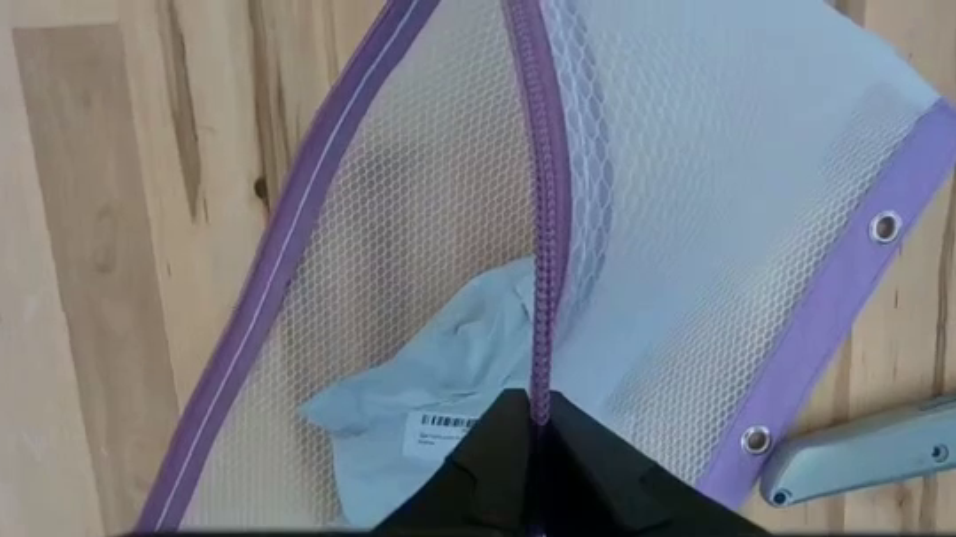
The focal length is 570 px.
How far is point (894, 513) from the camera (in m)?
0.274
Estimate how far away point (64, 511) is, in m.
0.264
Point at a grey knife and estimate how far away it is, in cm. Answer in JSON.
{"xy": [908, 451], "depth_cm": 24.9}
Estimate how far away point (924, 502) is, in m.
0.273
